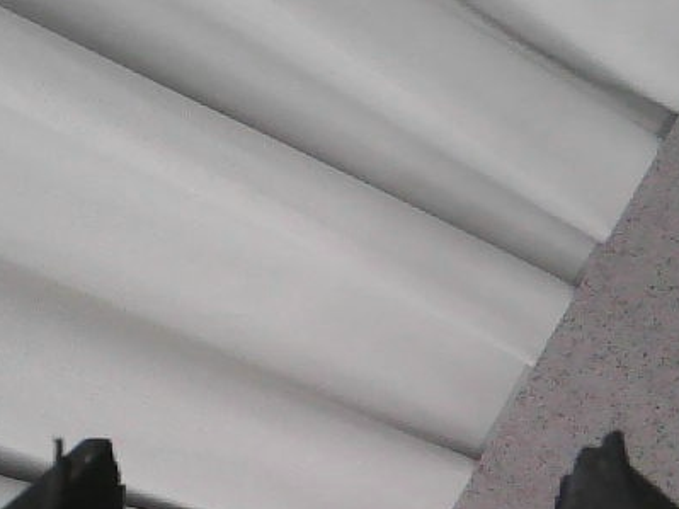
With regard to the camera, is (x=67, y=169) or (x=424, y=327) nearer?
(x=67, y=169)

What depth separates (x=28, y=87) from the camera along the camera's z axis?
0.463 meters

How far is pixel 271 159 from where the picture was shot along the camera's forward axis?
20.34 inches

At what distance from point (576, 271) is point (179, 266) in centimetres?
30.9

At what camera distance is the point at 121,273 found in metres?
0.548

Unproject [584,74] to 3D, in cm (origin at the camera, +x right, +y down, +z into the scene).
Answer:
(18.4, -13.5, 63.2)

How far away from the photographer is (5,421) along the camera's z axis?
0.503 m

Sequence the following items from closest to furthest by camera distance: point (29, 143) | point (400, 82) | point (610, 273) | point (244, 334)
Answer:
point (29, 143)
point (400, 82)
point (244, 334)
point (610, 273)

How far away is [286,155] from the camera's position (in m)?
0.526

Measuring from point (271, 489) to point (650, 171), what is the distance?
0.368 metres

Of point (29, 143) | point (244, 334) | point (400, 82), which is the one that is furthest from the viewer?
point (244, 334)

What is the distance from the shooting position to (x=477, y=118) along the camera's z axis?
56.6cm

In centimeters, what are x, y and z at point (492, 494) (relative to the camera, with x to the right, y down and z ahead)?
(11.5, 18.0, 62.9)

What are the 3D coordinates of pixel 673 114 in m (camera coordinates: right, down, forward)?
(0.259, -0.108, 0.654)

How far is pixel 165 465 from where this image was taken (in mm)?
533

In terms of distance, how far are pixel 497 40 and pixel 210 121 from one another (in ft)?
0.714

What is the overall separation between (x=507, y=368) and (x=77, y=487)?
57.8cm

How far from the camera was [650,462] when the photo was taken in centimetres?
53.4

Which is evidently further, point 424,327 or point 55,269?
point 424,327

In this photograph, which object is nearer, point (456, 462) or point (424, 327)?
point (424, 327)

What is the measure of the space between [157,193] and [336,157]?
124 millimetres

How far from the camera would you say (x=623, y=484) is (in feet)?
0.329

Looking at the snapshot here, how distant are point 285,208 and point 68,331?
0.511 feet
